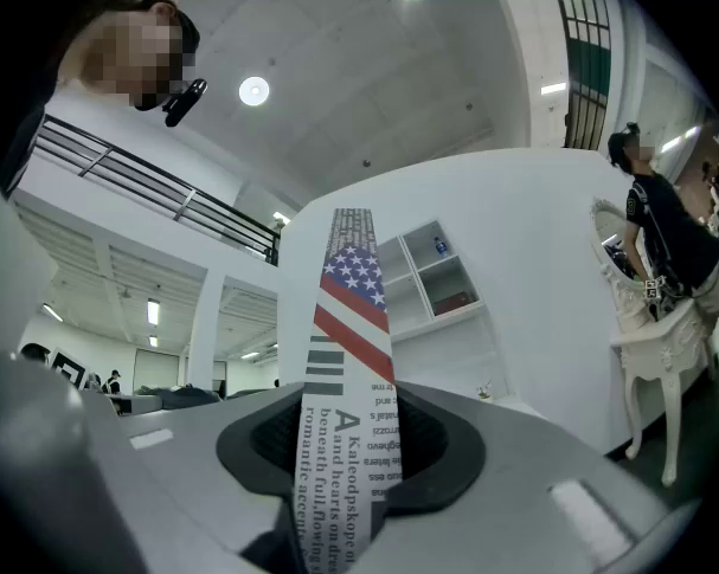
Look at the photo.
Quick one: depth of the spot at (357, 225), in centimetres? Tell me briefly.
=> The spot at (357, 225) sits 14.5 centimeters from the camera.
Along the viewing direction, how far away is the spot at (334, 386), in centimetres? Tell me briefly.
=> In this image, the depth of the spot at (334, 386) is roughly 8.0 centimeters.
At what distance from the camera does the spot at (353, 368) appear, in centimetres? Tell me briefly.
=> The range from the camera to the spot at (353, 368) is 8.7 centimeters.
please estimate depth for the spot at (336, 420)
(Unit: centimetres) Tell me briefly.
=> The z-distance from the camera to the spot at (336, 420) is 6.9 centimeters.
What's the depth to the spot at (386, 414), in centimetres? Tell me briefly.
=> The estimated depth of the spot at (386, 414) from the camera is 7.2 centimeters.
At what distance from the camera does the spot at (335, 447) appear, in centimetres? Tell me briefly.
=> From the lens, the spot at (335, 447) is about 6.1 centimeters away.
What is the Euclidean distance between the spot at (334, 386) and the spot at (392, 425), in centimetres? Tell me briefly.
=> The estimated distance from the spot at (392, 425) to the spot at (334, 386) is 3.3 centimeters.
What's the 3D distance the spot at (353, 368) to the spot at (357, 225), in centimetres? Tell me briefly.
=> Measured point to point, the spot at (353, 368) and the spot at (357, 225) are 11.0 centimeters apart.
